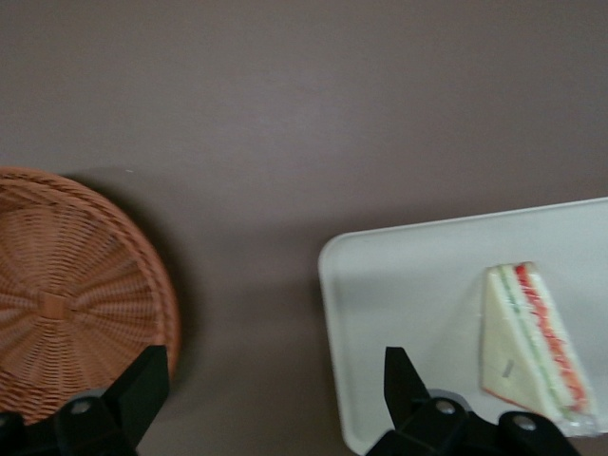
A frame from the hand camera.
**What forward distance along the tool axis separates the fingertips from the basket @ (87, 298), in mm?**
224 millimeters

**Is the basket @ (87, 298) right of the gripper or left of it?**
Left

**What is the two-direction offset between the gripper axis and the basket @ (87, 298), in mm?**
221 millimeters to the left, 56 millimeters down

